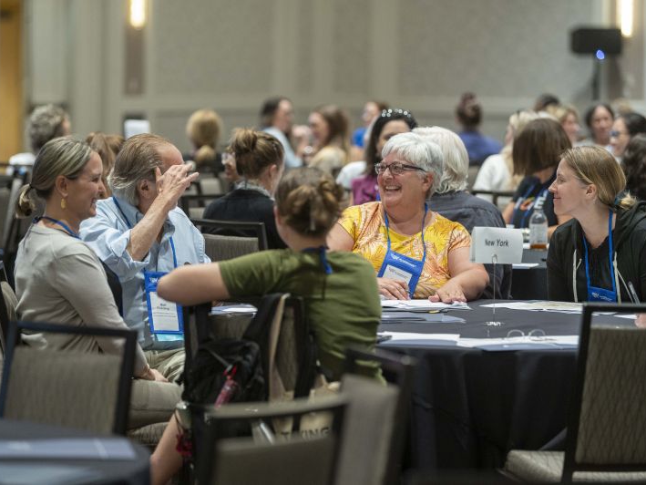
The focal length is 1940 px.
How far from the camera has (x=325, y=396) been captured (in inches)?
194

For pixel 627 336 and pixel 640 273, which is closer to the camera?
pixel 627 336

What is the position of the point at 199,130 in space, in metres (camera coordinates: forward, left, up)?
(15.36, 0.97, 0.88)

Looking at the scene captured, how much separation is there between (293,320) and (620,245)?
6.79 ft

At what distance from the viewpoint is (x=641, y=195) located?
9.61m

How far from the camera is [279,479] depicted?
3468mm

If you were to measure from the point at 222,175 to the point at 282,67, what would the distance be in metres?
7.34

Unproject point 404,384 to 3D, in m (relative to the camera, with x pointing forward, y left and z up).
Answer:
(4.05, -0.17, -0.30)

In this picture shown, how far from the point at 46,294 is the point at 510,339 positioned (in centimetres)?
134

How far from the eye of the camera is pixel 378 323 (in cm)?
511

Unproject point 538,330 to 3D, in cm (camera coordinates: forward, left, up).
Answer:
(575, -64, -26)

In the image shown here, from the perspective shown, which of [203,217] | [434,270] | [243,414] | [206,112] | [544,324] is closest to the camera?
[243,414]

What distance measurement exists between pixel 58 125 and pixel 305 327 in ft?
28.4

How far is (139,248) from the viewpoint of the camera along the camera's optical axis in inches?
252

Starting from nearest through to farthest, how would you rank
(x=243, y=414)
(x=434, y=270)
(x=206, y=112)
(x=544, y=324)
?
(x=243, y=414)
(x=544, y=324)
(x=434, y=270)
(x=206, y=112)

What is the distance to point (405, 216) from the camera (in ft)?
23.8

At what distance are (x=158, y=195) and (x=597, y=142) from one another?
11022 mm

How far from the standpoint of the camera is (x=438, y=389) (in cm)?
538

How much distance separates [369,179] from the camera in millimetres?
10804

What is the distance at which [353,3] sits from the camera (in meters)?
22.4

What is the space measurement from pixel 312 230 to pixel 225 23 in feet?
57.9

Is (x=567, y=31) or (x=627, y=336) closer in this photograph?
(x=627, y=336)

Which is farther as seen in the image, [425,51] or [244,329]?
[425,51]
